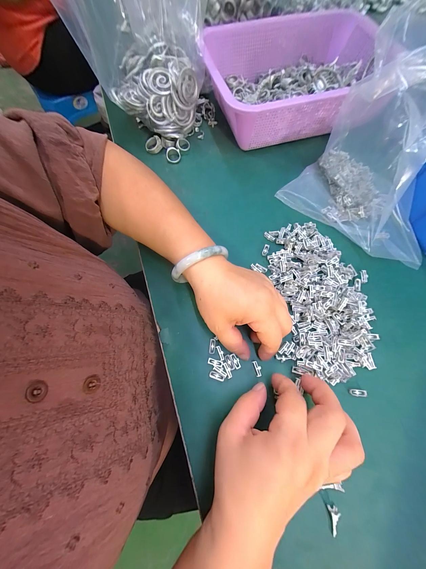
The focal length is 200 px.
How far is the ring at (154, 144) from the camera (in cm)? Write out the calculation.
Edge pixels: (154, 134), (154, 154)
True size ≈ 3.3 cm
Size in the image = 154 - 134 = 20 px
Depth = focal length × true size / size in the image = 200 × 3.3 / 20 = 33.0 cm
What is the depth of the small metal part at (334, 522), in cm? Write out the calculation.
Edge pixels: (328, 504), (335, 537)
True size ≈ 3.0 cm
Size in the image = √((335 - 328)² + (537 - 504)²) = 34 px
Depth = focal length × true size / size in the image = 200 × 3.0 / 34 = 17.6 cm
